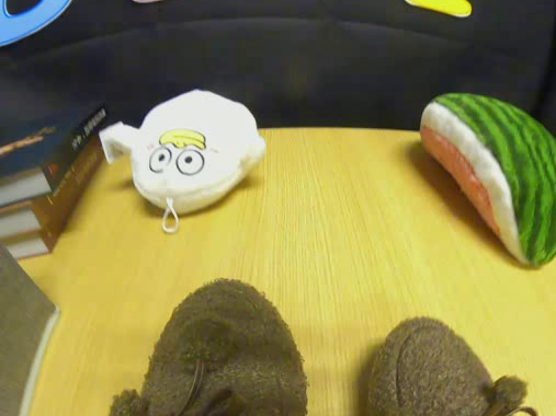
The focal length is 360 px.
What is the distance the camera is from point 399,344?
0.616 feet

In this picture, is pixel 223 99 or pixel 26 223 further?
pixel 223 99

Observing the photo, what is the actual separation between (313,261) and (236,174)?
148mm

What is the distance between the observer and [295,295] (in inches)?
11.60

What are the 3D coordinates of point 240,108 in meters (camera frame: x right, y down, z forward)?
(-0.048, -0.150, 0.453)

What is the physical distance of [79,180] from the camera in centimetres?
45.5

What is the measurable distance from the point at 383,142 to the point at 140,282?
44.2 centimetres

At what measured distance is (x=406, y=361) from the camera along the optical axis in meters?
0.171

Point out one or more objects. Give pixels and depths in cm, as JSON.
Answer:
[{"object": "wooden table", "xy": [348, 244], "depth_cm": 34.8}, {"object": "white plush toy", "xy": [193, 156], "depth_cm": 37.2}, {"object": "plush watermelon slice", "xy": [505, 173], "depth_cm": 29.9}]

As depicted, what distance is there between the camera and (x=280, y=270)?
1.053 ft

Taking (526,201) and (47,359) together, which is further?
(526,201)

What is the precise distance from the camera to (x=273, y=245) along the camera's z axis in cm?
35.2

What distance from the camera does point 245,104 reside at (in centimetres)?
70.0

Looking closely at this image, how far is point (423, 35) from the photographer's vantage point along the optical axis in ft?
2.059

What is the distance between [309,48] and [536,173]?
510 millimetres

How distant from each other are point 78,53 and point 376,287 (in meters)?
0.718

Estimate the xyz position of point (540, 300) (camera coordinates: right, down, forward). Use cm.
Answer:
(25.3, 8.5, 26.9)

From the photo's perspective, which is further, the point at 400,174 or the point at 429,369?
the point at 400,174
